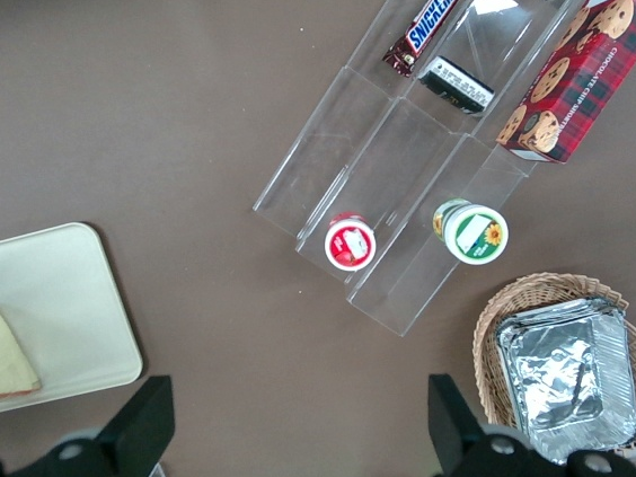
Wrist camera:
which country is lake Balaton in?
Lake Balaton is in Hungary.
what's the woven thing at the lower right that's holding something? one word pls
Basket
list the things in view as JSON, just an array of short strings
["clear divided organizer", "candy bar", "small dark box", "red plaid cookie box", "small container with red and white lid", "small container with sunflower on lid", "white tray", "pale flat food item", "wicker basket", "silver foil item", "black gripper parts"]
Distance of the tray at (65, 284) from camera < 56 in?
Yes
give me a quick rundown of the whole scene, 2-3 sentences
A clear divided organizer sits on a brownish-gray surface, holding a candy bar, a small dark box, two small round containers with white lids and a red plaid cookie box. A pale tray with a folded-looking sandwich or wrap is at the left, and a wicker basket with something silver and foil-like is at the lower right. Dark gripper parts poke in along the bottom edge.
